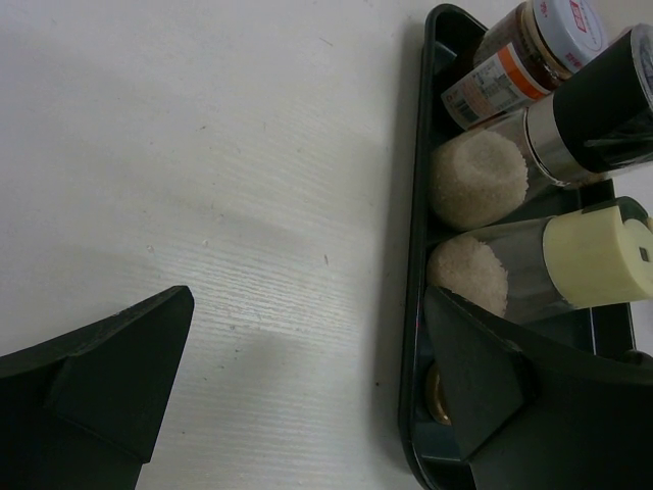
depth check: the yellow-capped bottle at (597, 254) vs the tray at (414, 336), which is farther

The tray.

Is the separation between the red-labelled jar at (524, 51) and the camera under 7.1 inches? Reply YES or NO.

NO.

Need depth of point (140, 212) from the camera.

Approx. 6.9 inches.

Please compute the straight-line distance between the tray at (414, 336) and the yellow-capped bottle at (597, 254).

Approx. 3.6 inches.

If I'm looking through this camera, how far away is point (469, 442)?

Approx. 4.2 inches.

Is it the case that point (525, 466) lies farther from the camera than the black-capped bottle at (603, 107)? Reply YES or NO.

NO.

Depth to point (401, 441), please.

Approx. 8.4 inches.

